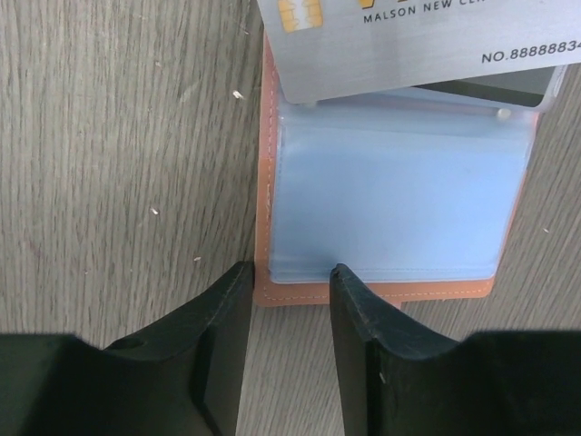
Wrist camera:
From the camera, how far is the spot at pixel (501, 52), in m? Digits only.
0.106
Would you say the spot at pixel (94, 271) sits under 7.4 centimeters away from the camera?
No
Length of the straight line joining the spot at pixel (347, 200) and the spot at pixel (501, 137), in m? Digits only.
0.059
